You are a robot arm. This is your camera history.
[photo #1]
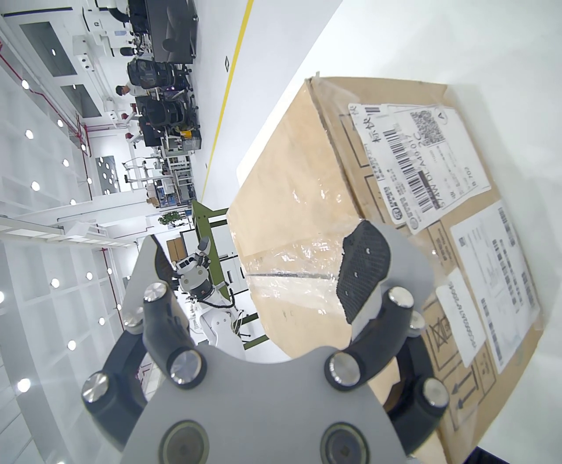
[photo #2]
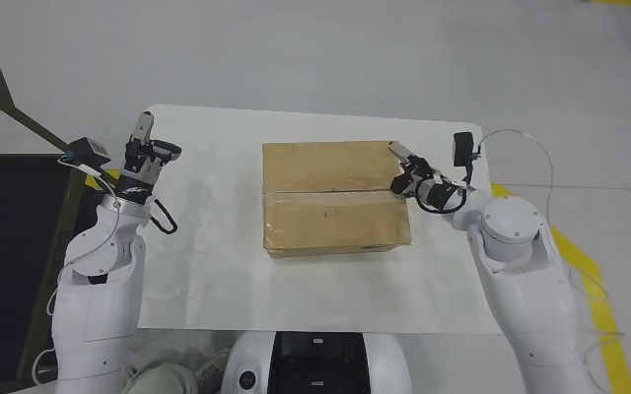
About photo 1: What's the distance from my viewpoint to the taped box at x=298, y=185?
About 0.15 m
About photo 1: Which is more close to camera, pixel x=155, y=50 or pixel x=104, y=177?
Pixel x=155, y=50
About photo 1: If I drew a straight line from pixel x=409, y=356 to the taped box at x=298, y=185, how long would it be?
About 0.11 m
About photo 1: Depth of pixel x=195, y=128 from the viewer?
About 3.43 m
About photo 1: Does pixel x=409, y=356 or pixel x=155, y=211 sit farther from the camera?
Pixel x=155, y=211
